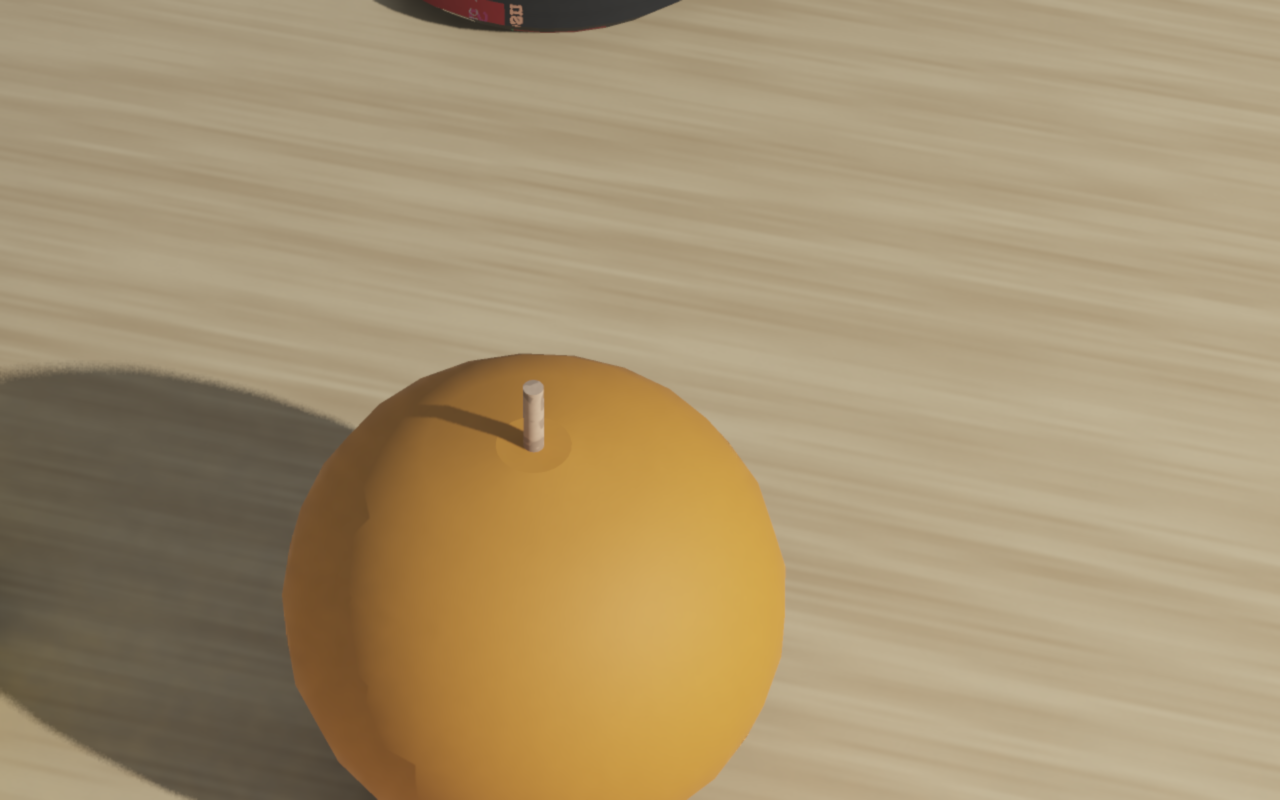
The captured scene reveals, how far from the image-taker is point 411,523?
366mm

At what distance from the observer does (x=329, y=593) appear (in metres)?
0.371

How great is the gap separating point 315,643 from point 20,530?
81 mm

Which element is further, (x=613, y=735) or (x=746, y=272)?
(x=746, y=272)

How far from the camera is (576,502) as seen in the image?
0.365 metres

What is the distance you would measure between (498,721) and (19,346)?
13.6 cm

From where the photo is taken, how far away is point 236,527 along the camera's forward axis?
17.25 inches

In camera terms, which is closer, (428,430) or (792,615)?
(428,430)

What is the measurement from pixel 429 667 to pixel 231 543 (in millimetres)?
82

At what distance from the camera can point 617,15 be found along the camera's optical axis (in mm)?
507

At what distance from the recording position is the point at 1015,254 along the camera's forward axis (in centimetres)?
48.0

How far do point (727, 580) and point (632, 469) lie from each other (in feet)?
0.059

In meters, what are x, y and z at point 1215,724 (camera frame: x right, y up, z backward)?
(0.079, -0.045, -0.417)

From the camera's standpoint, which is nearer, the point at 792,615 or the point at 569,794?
the point at 569,794

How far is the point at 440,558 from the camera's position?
0.362 m

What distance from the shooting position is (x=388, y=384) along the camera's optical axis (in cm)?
45.8

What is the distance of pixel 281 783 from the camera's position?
407mm

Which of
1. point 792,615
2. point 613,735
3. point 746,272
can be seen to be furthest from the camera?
point 746,272

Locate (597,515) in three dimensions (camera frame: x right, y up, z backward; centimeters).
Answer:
(-0.5, -1.4, -36.4)

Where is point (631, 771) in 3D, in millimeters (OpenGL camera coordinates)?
(-1, -45, -368)

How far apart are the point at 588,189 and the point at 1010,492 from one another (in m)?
0.090

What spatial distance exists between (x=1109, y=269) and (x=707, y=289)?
0.210ft

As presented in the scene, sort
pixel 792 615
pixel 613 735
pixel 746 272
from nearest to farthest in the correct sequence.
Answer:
pixel 613 735
pixel 792 615
pixel 746 272
